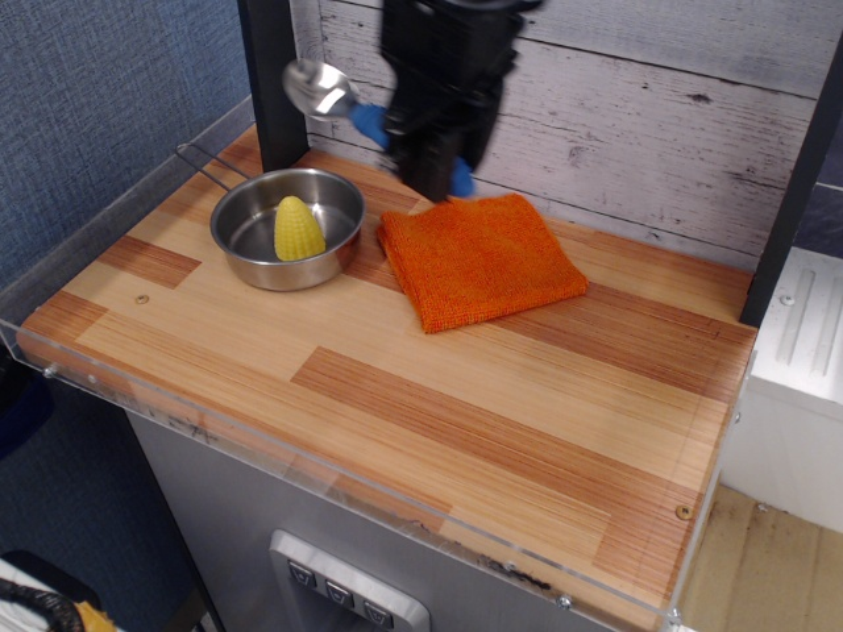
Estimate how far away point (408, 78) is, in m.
0.350
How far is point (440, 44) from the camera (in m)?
0.336
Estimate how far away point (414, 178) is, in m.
0.396
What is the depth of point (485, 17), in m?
0.314
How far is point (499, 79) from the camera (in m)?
0.379
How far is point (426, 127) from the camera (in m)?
0.353
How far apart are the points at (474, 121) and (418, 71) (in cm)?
5.0
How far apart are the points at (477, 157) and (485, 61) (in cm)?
6.7
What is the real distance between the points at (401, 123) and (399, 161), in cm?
1.9
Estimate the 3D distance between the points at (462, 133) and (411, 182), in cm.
3.6
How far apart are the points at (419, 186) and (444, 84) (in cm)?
6.1
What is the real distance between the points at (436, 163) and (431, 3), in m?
0.070
